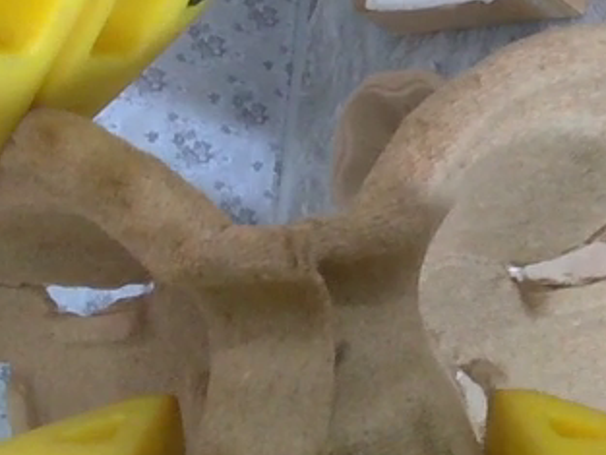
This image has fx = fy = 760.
In camera coordinates, the spot at pixel [440, 150] has a depth of 7.7 centimeters.
The spot at pixel [326, 93] appears at a camera distance of 78.1 centimeters.
In this image, the depth of the spot at pixel [30, 6] is roughly 6.7 centimeters.
The distance from the spot at pixel [293, 151] to the spot at pixel [299, 179] is 3.5 centimeters.
Of the spot at pixel [179, 18] and the spot at pixel [293, 151], nearest the camera position is the spot at pixel [179, 18].
As the crow flies, the spot at pixel [326, 93] to the spot at pixel [179, 18] is 70.0 centimeters.
The spot at pixel [333, 76] is at a depth of 77.7 centimeters.
